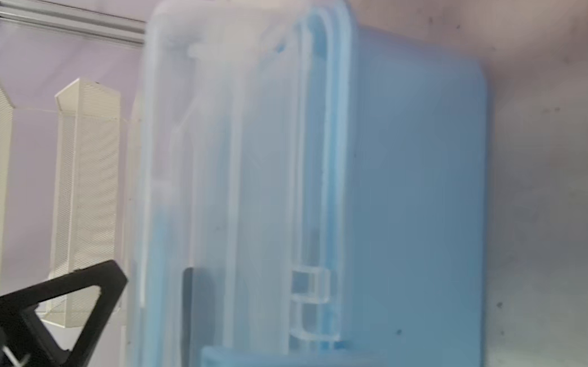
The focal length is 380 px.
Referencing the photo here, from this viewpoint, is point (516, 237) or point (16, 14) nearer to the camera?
point (516, 237)

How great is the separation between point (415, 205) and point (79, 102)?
51.4 centimetres

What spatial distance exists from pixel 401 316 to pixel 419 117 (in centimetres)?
6.5

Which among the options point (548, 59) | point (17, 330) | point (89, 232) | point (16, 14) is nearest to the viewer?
point (548, 59)

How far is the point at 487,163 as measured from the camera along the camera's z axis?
0.166m

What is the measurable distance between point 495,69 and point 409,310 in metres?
0.094

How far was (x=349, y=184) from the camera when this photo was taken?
0.408ft

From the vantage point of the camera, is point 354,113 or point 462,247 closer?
point 354,113

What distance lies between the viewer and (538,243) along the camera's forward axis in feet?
0.475

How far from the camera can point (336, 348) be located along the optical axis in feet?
0.382

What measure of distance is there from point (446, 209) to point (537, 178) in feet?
0.095

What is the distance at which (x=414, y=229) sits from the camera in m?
0.142

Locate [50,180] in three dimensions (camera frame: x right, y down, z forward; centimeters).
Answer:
(-40.9, -0.7, 57.8)

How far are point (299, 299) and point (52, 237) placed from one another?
59.0cm

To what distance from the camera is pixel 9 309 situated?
0.178m

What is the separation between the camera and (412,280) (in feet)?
0.457

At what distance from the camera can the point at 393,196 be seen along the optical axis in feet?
0.454

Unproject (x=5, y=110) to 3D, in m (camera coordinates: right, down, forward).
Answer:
(-0.441, -0.108, 0.523)

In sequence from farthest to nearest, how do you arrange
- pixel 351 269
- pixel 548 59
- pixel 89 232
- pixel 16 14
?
pixel 16 14 > pixel 89 232 > pixel 548 59 > pixel 351 269

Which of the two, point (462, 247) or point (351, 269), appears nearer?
point (351, 269)

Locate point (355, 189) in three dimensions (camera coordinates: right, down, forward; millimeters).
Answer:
(19, 3, 130)

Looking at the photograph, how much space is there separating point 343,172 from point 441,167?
0.152ft

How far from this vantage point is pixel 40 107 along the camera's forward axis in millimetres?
597
